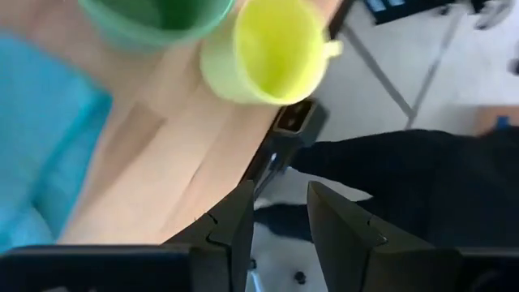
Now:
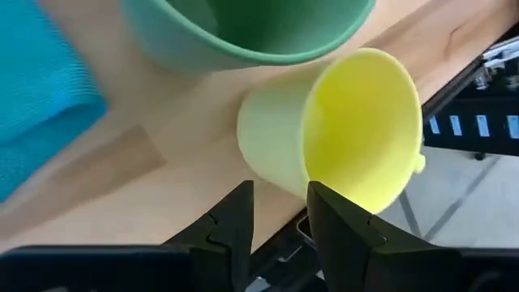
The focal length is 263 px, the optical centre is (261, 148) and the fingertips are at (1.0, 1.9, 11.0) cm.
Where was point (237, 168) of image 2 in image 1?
[217, 103]
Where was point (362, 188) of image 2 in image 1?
[303, 79]
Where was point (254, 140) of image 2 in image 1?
[219, 78]
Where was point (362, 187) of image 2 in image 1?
[302, 78]
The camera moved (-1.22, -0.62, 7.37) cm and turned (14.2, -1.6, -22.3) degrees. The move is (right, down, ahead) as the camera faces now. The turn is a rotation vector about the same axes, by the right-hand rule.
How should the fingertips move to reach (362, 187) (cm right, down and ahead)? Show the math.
Match in image 1: (302, 78)
Lens distortion: small
Corrected for the turn = (302, 78) rotated by (-14.2, 1.6, 22.3) degrees = (319, 165)
Shift in x = 319 - 362 = -43 px
Pixels from centre = 319 - 261 = 58 px
Depth = (focal length · move right - pixels from centre · move ahead) / shift = (263 · (-1.22) - 58 · 7.37) / (-43) = (-320.86 - 427.46) / (-43) = -748.32 / (-43) = 17.4 cm
Right of the camera = (x - centre x) · depth / focal length = (362 - 261) · 17.4 / 263 = 6.7 cm
Down from the camera = (y - centre y) · depth / focal length = (187 - 148) · 17.4 / 263 = 2.6 cm
Offset = (right, down, depth) - fingertips = (6.7, 2.6, 17.4) - (1.0, 1.9, 11.0) = (5.7, 0.7, 6.4) cm
Between the fingers? no
